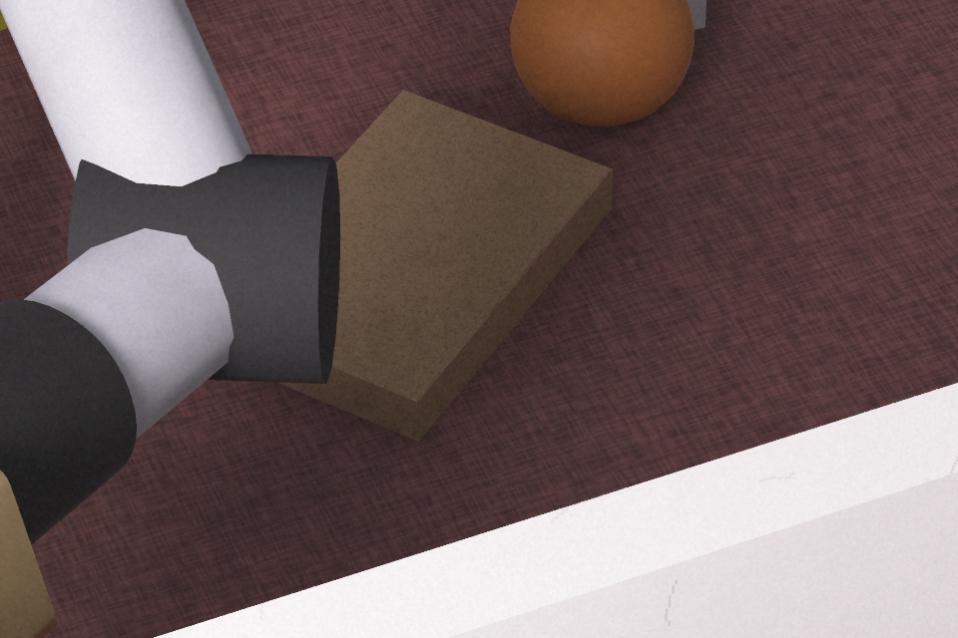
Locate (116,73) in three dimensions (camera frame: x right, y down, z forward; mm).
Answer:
(-101, -69, 1033)

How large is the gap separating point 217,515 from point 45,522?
33.6 centimetres

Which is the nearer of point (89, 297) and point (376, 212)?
point (89, 297)

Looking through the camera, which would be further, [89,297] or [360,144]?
[360,144]

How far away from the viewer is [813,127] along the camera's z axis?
1.444 metres

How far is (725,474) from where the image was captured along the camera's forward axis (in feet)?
2.179

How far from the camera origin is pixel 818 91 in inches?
57.46

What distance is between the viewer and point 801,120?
1.447m

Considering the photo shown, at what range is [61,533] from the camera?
129.6 cm

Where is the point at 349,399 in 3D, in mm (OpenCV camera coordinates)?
(-46, 29, 1330)

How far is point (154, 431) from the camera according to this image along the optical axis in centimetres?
133.1

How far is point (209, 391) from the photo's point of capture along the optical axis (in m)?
1.345

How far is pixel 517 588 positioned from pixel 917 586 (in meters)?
0.082

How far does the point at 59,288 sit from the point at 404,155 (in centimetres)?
41.7

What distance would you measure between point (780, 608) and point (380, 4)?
0.857m

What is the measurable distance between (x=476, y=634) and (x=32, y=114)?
2.775 feet

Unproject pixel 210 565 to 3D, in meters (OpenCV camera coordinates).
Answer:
(-0.093, 0.086, 1.284)

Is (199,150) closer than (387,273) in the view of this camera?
Yes

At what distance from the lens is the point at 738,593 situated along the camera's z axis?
66.2 cm

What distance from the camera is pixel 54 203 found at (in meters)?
1.419

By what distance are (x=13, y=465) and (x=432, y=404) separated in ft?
1.276
